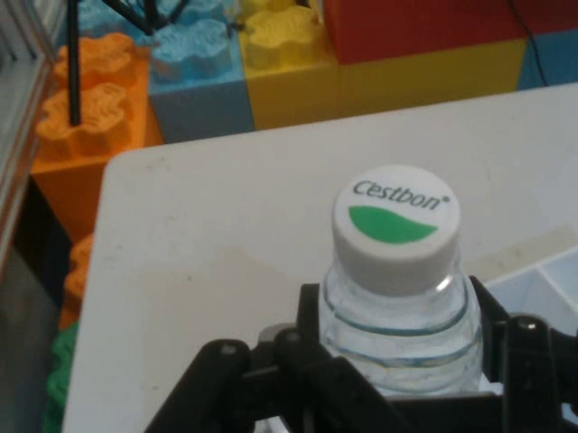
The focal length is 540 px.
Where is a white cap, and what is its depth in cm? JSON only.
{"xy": [396, 214], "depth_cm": 14.2}
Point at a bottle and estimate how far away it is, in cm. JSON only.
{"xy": [400, 308], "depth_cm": 14.8}
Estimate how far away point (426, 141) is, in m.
0.561
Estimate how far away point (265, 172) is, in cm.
55.1
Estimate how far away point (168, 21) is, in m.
0.889
